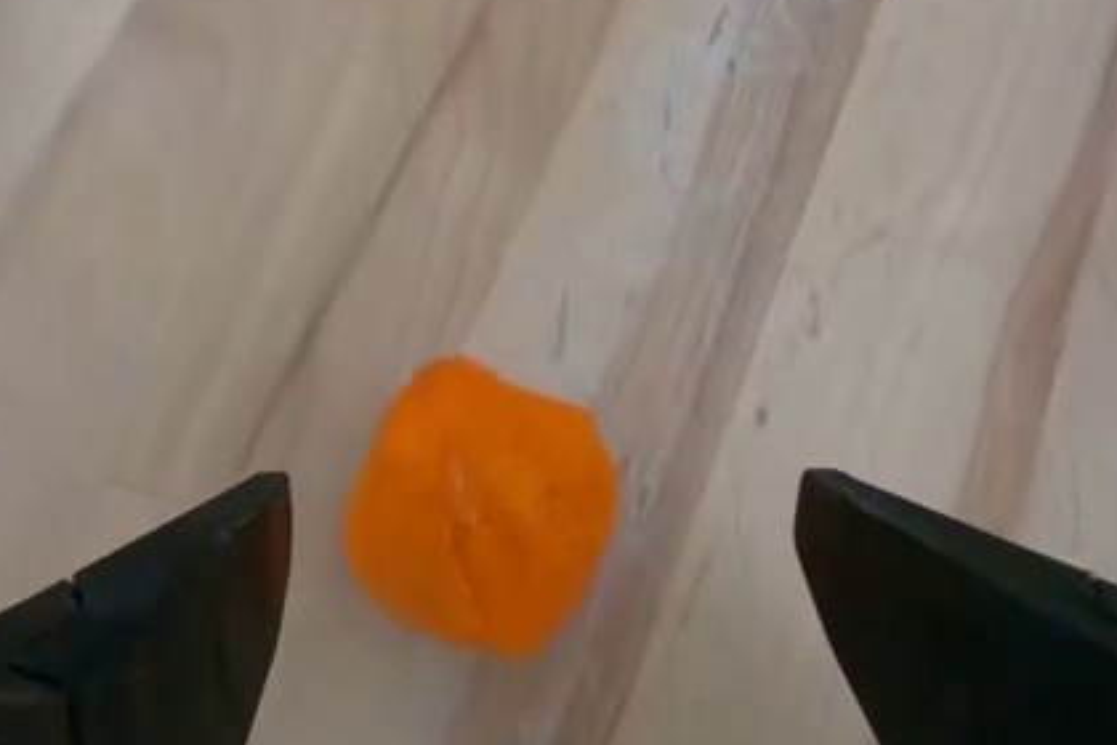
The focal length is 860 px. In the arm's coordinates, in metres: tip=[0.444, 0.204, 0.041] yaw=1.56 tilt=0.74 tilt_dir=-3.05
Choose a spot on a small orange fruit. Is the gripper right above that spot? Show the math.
Small orange fruit: at (477, 506)
Spot straight below the gripper: (541, 512)
Gap right in the picture ≈ -0.009 m
Gap up in the picture ≈ 0.001 m
Picture right, in the arm's axes = (cos(yaw), sin(yaw)) = (cos(1.56), sin(1.56)) = (0.011, 1.000)
Picture up, in the arm's axes = (-sin(yaw), cos(yaw)) = (-1.000, 0.011)
Move = gap right × picture right + gap up × picture up = -0.009 × (0.011, 1.000) + 0.001 × (-1.000, 0.011) = (-0.001, -0.009) m
Target = tip + move = (0.444, 0.204) + (-0.001, -0.009) = (0.443, 0.195) m
Length of the move = √((-0.001)² + (-0.009)²) = 0.009 m
Lined up (within 0.02 m)? 0.009 < 0.02, so yes
